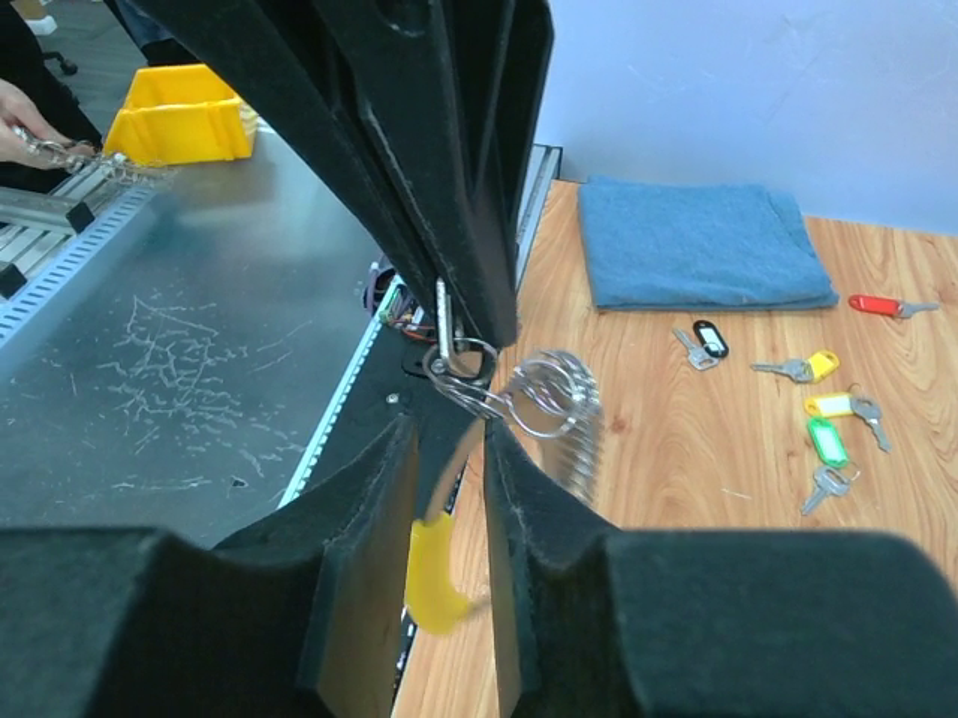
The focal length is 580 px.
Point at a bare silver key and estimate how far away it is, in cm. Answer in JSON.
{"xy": [699, 358], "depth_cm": 54.1}
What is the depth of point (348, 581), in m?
0.072
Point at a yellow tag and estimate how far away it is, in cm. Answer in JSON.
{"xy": [824, 362], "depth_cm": 53.2}
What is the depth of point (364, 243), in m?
0.650
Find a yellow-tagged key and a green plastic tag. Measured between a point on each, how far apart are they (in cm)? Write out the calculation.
Yellow-tagged key: at (830, 404), depth ≈ 50.4 cm
Green plastic tag: at (824, 433), depth ≈ 48.5 cm
Offset in the image plane ≈ 2.8 cm
Depth offset = 50.4 - 48.5 = 1.9 cm
Total distance = √(offset in the image plane² + depth offset²) = √(2.8² + 1.9²) = 3.4 cm
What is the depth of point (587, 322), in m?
0.572
